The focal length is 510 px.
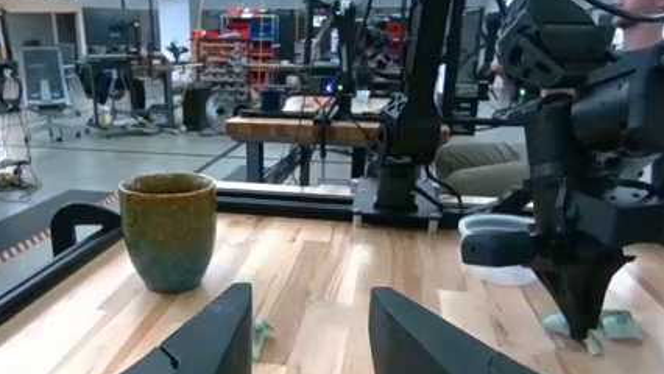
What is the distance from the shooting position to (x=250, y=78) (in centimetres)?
499.1

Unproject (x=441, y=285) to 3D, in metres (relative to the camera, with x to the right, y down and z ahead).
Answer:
(0.120, 0.111, 0.572)

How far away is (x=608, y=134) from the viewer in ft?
1.355

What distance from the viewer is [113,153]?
467.2cm

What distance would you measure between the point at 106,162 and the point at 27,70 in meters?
1.324

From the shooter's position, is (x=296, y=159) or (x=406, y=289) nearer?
(x=406, y=289)

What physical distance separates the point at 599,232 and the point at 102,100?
5540mm

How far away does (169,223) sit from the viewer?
48.5 centimetres

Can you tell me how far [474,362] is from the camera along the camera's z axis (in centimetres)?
7.2

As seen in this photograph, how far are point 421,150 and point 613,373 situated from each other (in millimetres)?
381

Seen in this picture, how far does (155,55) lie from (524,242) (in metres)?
5.386

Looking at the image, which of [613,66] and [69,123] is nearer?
[613,66]

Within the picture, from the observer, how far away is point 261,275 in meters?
0.579

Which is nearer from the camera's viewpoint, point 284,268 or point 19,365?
point 19,365

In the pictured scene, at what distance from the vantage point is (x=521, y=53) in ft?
1.548

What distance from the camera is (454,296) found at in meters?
0.548

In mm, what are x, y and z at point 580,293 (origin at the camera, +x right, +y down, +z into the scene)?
(214, 94, 459)

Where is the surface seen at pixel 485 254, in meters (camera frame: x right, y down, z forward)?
(0.129, 0.058, 0.443)

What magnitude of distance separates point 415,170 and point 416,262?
0.173 metres

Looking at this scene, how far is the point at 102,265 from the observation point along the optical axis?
1.908 ft

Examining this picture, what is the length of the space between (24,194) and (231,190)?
373.9 centimetres

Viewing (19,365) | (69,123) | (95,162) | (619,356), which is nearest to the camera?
(19,365)

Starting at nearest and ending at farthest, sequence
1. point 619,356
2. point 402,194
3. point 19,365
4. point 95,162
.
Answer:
point 19,365 → point 619,356 → point 402,194 → point 95,162
